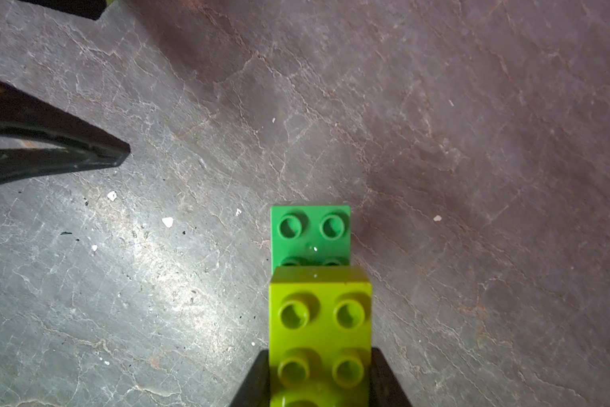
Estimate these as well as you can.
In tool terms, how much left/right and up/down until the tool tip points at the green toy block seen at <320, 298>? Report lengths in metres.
0.001 m right; 0.031 m up
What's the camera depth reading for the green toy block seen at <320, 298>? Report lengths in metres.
roughly 0.080 m
